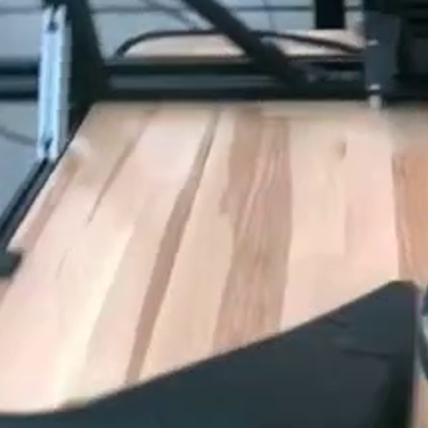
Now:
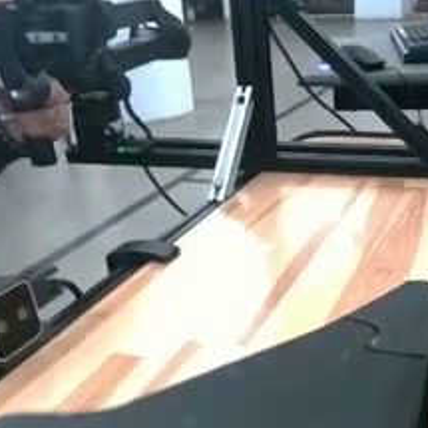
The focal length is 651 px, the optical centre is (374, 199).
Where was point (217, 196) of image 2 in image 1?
[49, 153]
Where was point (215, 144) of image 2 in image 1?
[29, 70]
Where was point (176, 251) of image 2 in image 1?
[17, 258]
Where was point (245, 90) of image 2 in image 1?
[56, 13]
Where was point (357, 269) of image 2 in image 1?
[232, 261]
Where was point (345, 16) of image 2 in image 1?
out of view
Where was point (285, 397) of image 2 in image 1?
on the gripper
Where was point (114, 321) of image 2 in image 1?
out of view
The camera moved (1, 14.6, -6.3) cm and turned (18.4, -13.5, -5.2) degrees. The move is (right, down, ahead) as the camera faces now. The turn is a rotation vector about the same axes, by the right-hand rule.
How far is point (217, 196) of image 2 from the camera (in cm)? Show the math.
Same point in image 1: (49, 153)
Lens distortion: small
Corrected for the turn = (49, 153) rotated by (-18.4, 13.5, 5.2) degrees = (215, 340)
Disparity in y = 340 - 196 = 144 px
Pixels from centre = 340 - 199 = 141 px
Depth = (focal length * move down - pixels from centre * move ahead) / disparity = (651 * 14.6 - 141 * (-6.3)) / 144 = (9504.6 - (-888.3)) / 144 = 10392.9 / 144 = 72.2 cm
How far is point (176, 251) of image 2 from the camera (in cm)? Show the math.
Same point in image 1: (17, 258)
Lens distortion: small
Corrected for the turn = (17, 258) rotated by (-18.4, 13.5, 5.2) degrees = (166, 440)
Disparity in y = 440 - 251 = 189 px
Pixels from centre = 440 - 199 = 241 px
Depth = (focal length * move down - pixels from centre * move ahead) / disparity = (651 * 14.6 - 241 * (-6.3)) / 189 = (9504.6 - (-1518.3)) / 189 = 11022.9 / 189 = 58.3 cm
